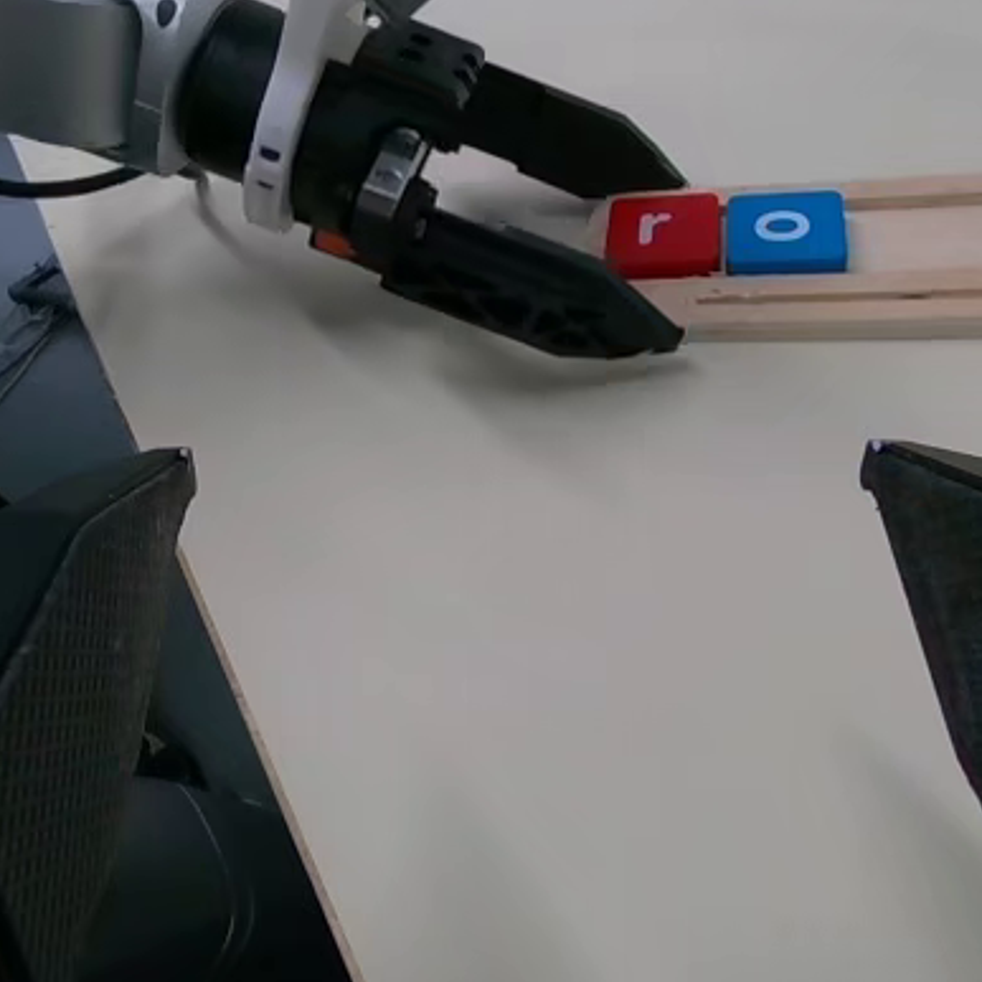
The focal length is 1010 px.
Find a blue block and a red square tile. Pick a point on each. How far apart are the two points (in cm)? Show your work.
Blue block: pixel (780, 232), depth ≈ 28.8 cm
Red square tile: pixel (661, 234), depth ≈ 29.9 cm
Difference across the image ≈ 3.2 cm
Depth difference = 29.9 - 28.8 = 1.1 cm
Total distance = √(difference across the image² + depth difference²) = √(3.2² + 1.1²) = 3.4 cm
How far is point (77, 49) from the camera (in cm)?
26.4
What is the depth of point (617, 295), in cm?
26.0
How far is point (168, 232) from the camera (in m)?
0.385
